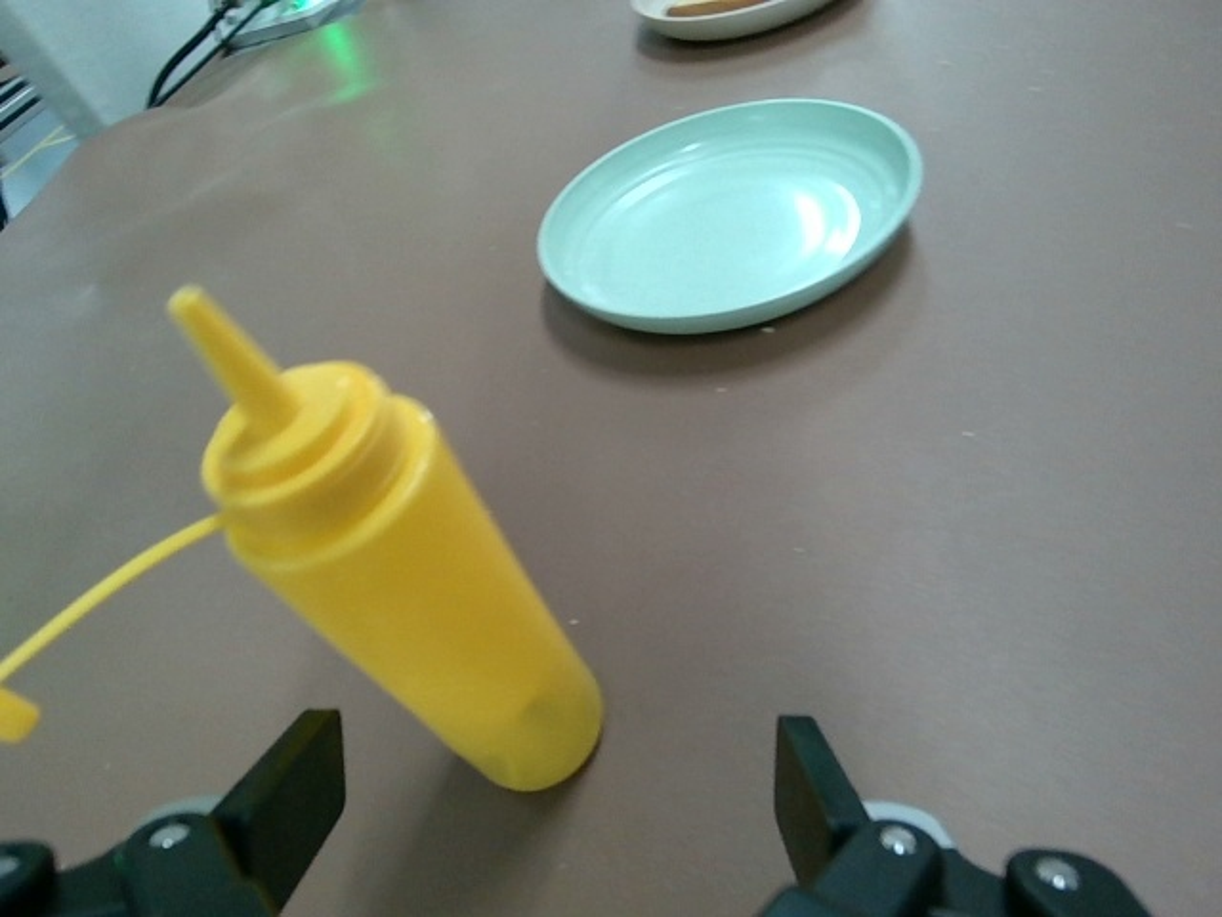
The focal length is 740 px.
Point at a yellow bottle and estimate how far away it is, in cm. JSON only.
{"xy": [340, 491], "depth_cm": 13.3}
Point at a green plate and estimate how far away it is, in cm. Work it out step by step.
Pixel: (728, 218)
Opposite edges: (541, 265), (920, 170)
Size in pixels = sqrt((920 - 541)^2 + (265 - 170)^2) = 391 px
Actual size: about 19.6 cm
Distance from the camera = focal length * actual size / size in pixels = 740 * 19.6 / 391 = 37.1 cm
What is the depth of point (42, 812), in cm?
28.4
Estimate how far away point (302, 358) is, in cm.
44.7
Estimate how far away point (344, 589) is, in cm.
14.3
